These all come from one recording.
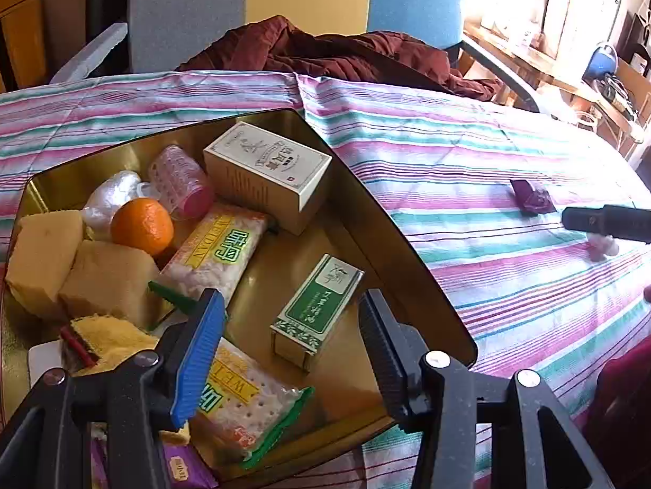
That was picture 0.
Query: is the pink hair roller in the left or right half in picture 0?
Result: Left
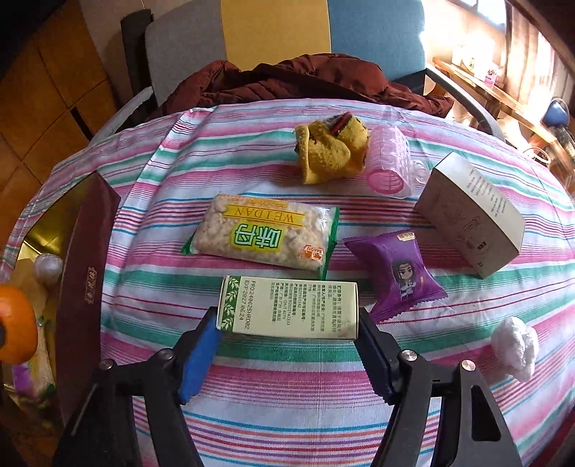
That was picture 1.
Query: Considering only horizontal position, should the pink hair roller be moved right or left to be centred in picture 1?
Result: Left
